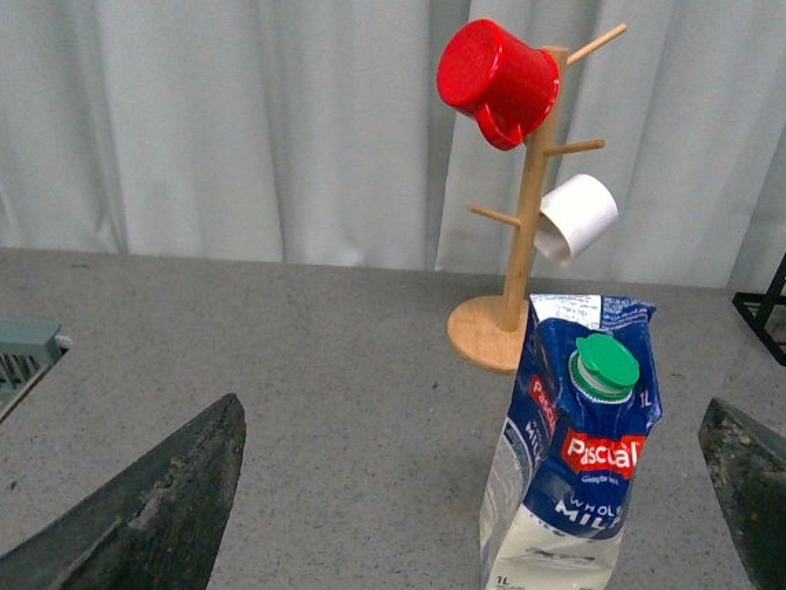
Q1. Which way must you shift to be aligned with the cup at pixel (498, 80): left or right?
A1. Right, that's it.

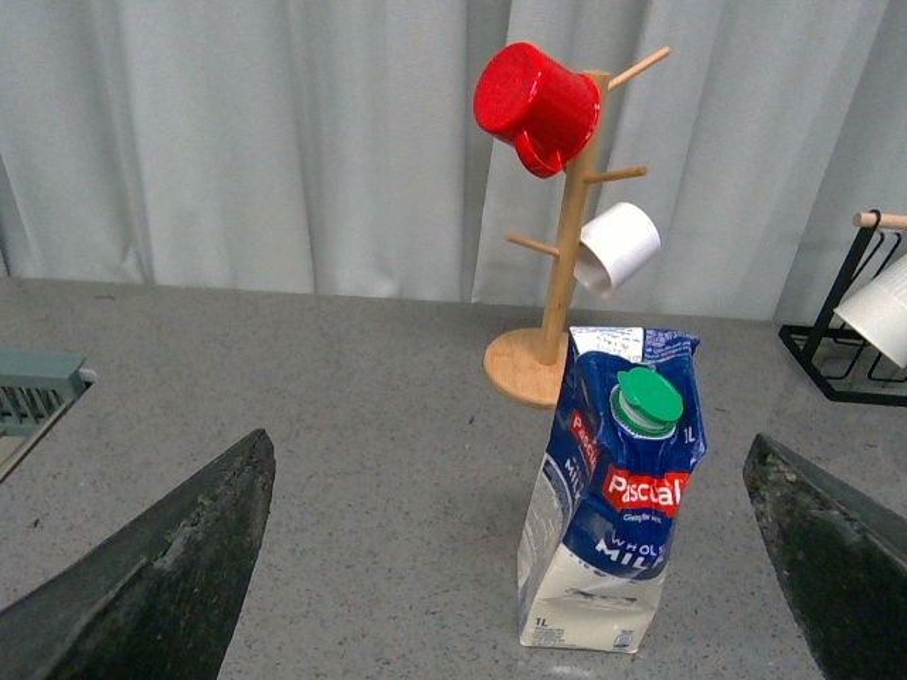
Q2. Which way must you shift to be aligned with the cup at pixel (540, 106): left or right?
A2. Right, that's it.

